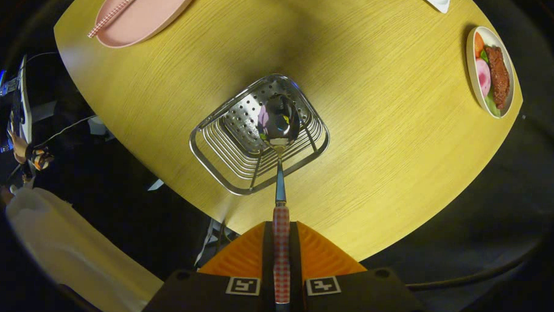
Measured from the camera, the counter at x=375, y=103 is 22 centimeters away.
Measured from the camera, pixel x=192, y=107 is 23 centimeters away.
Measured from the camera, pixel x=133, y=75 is 21 centimeters away.
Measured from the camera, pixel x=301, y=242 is 11 centimeters away.
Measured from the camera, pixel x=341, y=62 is 20 centimeters away.
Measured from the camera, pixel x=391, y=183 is 27 centimeters away.
